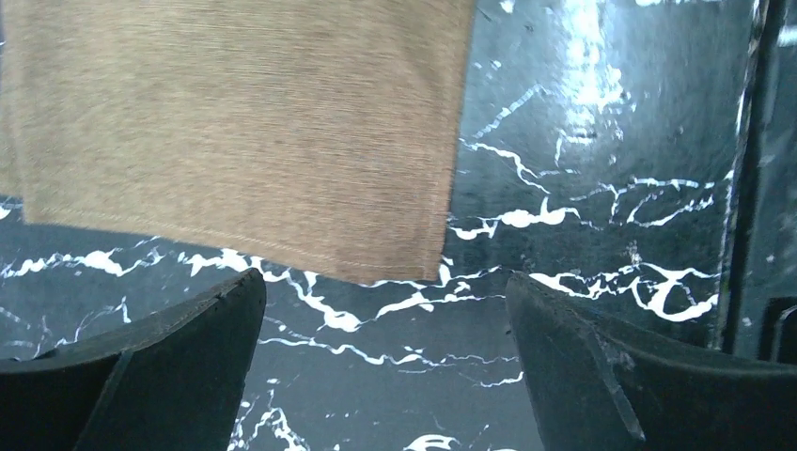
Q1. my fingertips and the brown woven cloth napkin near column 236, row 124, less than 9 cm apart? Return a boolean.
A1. false

